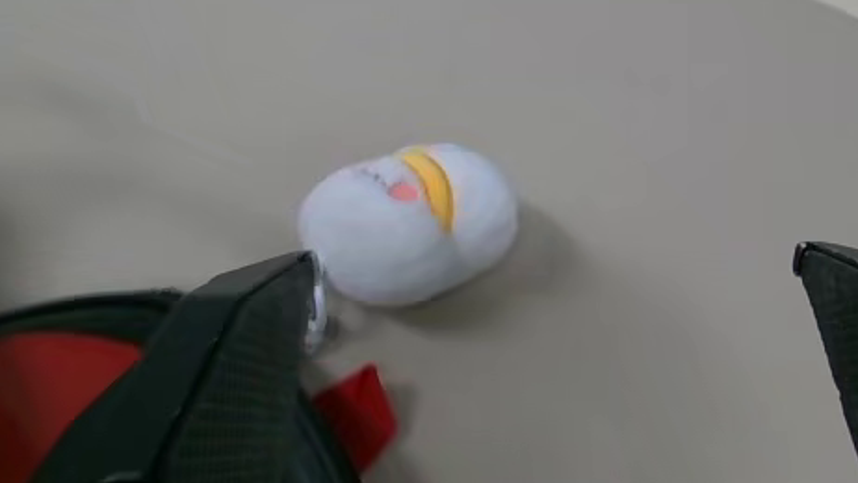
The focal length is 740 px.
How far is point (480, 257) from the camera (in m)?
0.227
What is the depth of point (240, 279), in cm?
8.6
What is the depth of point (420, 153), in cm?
23.2
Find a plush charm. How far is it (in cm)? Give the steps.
Pixel: (402, 225)
Edges: (387, 156), (434, 295)
Size in pixels = √((434 - 387)² + (295 - 156)²) = 147 px
True size ≈ 4.5 cm
Distance = focal length · true size / size in pixels = 740 · 4.5 / 147 = 22.7 cm
